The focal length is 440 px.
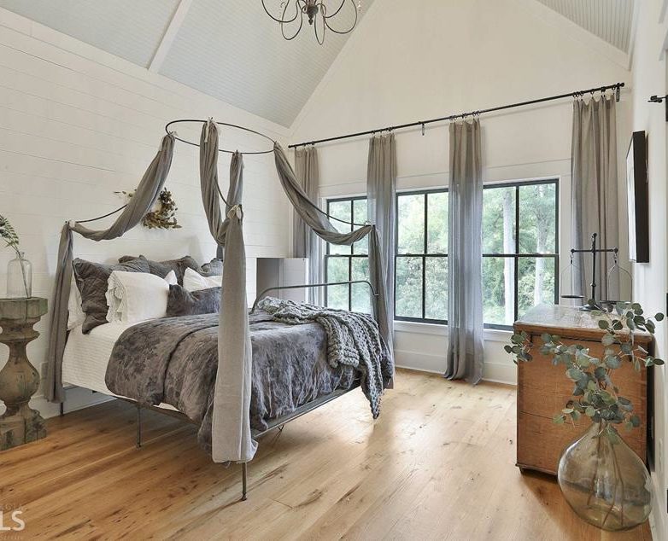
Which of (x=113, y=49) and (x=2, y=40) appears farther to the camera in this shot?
(x=113, y=49)

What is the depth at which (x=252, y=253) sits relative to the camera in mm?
5578

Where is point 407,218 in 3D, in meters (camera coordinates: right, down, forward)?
(0.89, -0.63, 5.34)

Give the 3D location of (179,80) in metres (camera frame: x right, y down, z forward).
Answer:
(-1.63, -2.01, 4.66)

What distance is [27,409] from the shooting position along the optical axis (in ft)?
10.4

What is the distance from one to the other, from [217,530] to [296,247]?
4219 mm

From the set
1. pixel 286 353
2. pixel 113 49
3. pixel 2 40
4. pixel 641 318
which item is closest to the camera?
pixel 641 318

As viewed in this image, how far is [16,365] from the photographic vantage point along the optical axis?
3113 millimetres

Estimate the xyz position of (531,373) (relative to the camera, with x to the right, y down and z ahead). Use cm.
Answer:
(115, 60, 255)

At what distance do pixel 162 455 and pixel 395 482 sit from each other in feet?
4.98

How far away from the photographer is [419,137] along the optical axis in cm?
509

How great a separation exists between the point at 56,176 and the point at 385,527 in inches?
143

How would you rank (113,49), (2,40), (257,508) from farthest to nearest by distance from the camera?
(113,49) → (2,40) → (257,508)

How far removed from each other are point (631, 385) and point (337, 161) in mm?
4262

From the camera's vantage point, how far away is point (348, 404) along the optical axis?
12.7ft

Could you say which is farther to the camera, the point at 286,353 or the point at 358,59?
the point at 358,59

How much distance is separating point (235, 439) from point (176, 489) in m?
0.54

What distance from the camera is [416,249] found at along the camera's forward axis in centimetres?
526

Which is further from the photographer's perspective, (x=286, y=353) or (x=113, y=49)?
(x=113, y=49)

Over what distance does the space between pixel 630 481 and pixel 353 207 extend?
4333 mm

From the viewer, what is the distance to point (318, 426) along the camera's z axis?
3383mm

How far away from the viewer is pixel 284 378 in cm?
271

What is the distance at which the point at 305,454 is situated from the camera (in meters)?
2.89
